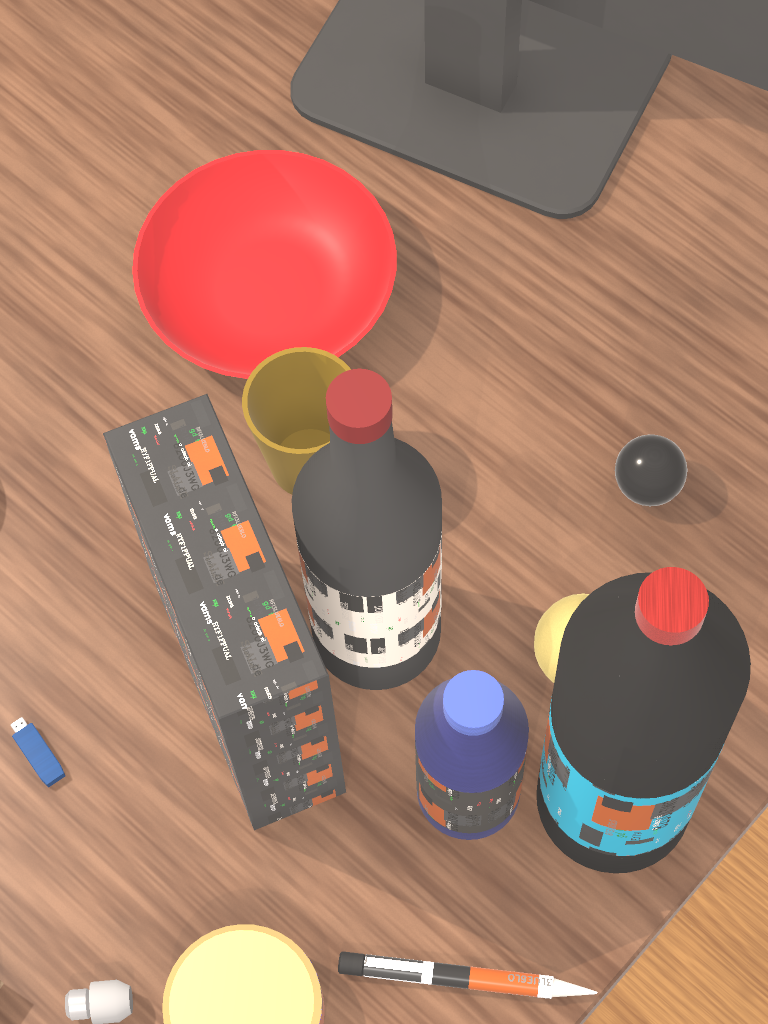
Input: Need the farther of the bottle @ x=369, y=541 and the ball @ x=651, y=470 from the camera.
Output: ball
Input: I'd like the distance from the camera to the cup @ x=290, y=408. Use m.
Output: 1.21
Input: Guess how far the bowl @ x=263, y=260 is from the lens. Use m.
Output: 1.28
